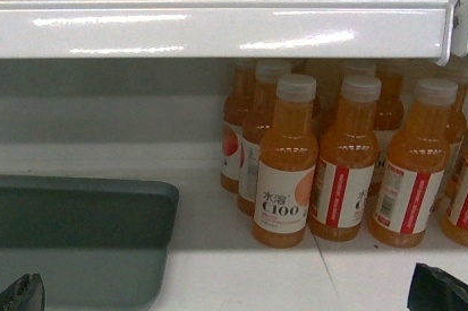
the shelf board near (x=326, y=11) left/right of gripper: right
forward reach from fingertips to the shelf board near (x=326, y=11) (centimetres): 21.9
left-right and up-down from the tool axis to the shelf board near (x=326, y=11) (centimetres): 7.5 to the right; 2.2 up
